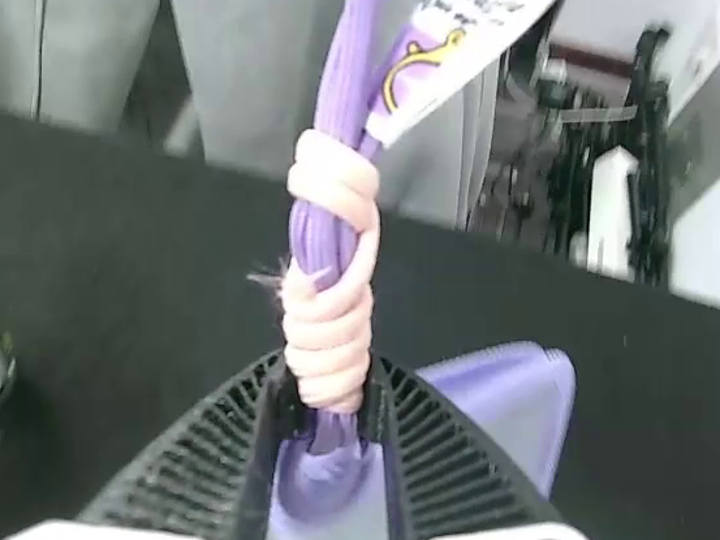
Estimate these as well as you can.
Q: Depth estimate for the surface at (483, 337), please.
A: 368 millimeters.
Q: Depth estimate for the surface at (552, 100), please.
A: 1438 millimeters.
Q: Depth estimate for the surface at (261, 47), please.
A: 603 millimeters.
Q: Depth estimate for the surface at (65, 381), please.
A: 343 millimeters.
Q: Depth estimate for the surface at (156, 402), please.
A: 340 millimeters.
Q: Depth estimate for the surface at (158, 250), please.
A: 388 millimeters.
